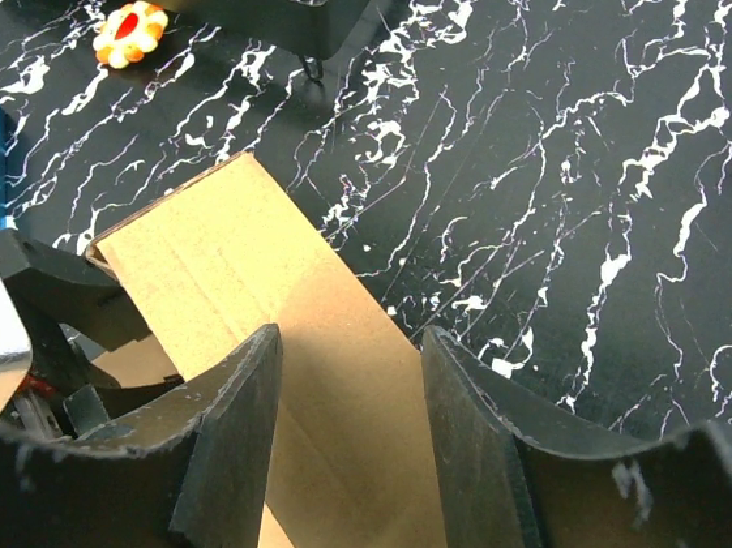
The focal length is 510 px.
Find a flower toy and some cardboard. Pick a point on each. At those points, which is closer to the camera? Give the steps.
Flower toy: pixel (132, 30), depth ≈ 41.1 cm
Cardboard: pixel (222, 260), depth ≈ 15.9 cm
Depths: 15.9 < 41.1
Closer: cardboard
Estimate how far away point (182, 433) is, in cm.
7.2
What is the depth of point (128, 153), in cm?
39.3
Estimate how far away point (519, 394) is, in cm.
9.4
